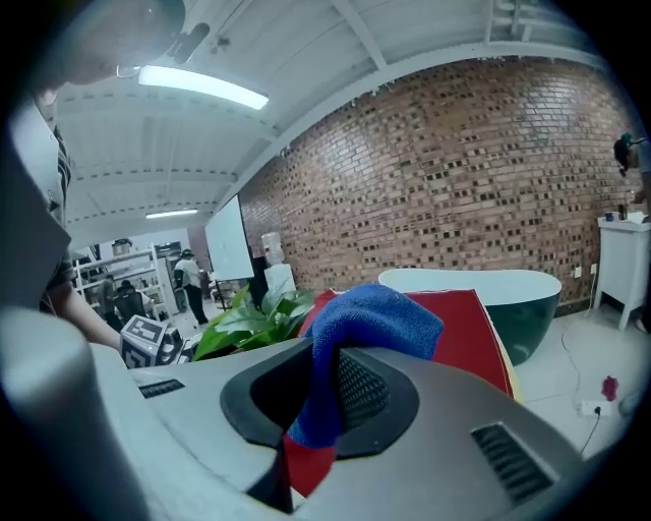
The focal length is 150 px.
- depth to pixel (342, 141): 1.7 m
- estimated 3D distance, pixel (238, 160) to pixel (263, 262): 2.6 m
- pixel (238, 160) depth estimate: 3.0 m
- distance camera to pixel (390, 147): 1.4 m
